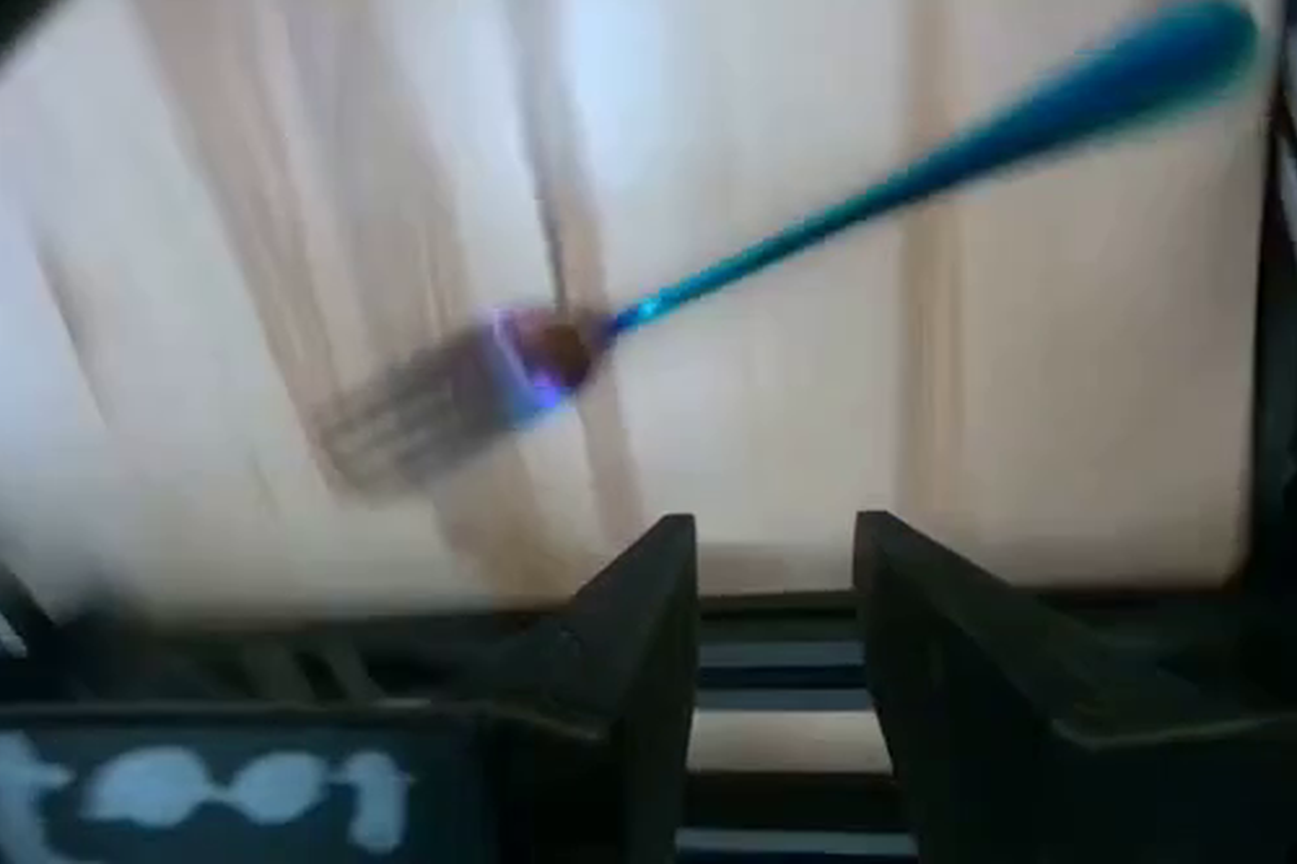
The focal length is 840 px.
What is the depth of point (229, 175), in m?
0.202
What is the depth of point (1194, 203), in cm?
18.6
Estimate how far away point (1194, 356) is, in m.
0.197
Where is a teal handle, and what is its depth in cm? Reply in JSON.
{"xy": [1171, 63], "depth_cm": 17.8}
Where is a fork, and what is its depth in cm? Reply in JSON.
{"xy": [478, 385], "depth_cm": 21.4}
